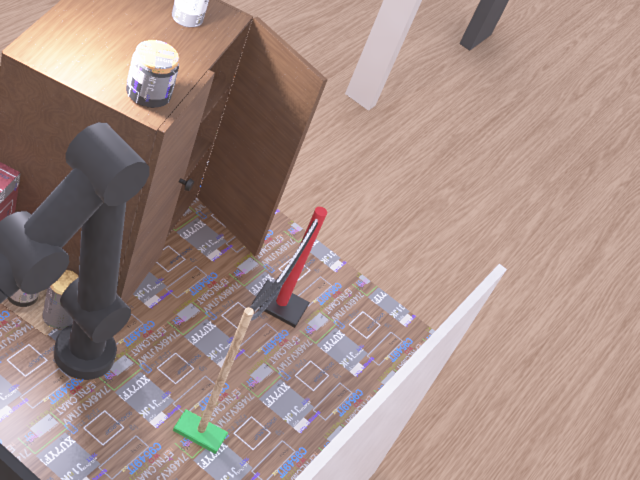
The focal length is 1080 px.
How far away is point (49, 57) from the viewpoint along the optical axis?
6.419ft

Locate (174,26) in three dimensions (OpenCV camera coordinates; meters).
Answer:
(-0.288, -0.422, 2.127)

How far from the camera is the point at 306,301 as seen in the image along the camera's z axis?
2473 millimetres

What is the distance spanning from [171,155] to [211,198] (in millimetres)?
516

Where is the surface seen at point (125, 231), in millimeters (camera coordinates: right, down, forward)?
(-381, -17, 2105)

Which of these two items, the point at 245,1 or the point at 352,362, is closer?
the point at 352,362

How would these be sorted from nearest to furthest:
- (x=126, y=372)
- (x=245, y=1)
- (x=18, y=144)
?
(x=18, y=144) → (x=126, y=372) → (x=245, y=1)

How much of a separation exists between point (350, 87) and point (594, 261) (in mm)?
1097

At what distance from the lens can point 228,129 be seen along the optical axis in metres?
2.42

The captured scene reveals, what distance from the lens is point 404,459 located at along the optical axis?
9.911 ft

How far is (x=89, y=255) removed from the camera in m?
1.92

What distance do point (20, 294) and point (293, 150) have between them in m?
0.64

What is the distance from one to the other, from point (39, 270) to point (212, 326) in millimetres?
661

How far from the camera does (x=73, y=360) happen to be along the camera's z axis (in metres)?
2.15

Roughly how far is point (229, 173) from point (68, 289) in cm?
55.2

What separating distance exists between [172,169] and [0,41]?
1834 millimetres

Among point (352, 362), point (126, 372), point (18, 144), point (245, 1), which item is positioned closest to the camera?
point (18, 144)

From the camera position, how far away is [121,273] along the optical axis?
86.48 inches

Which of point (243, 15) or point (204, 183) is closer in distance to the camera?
point (243, 15)

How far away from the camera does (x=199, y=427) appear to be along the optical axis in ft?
7.04

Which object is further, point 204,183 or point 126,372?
point 204,183

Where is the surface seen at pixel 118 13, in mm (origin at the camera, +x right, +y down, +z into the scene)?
(-394, -442, 2102)

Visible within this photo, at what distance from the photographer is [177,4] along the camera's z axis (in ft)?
6.92
